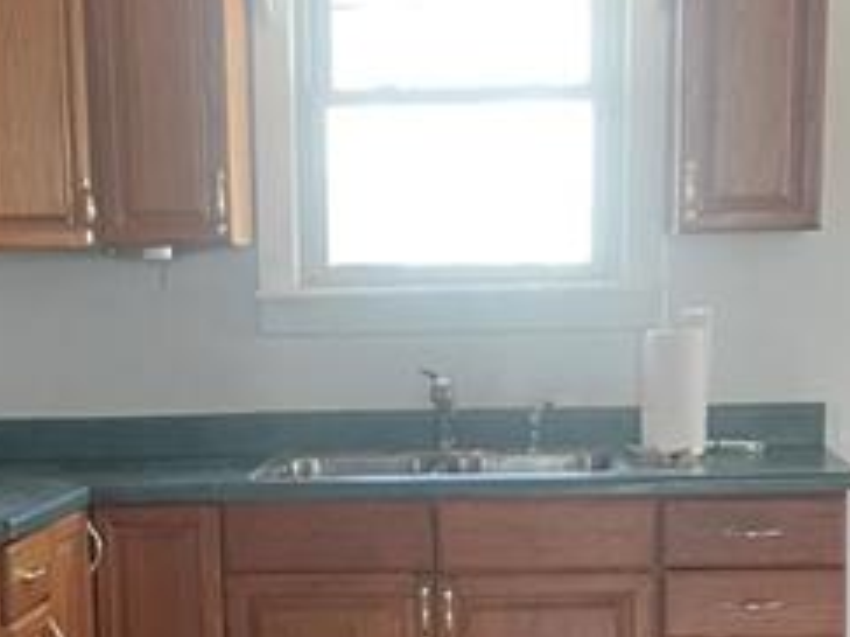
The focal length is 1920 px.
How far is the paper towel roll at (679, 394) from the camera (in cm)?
421.5
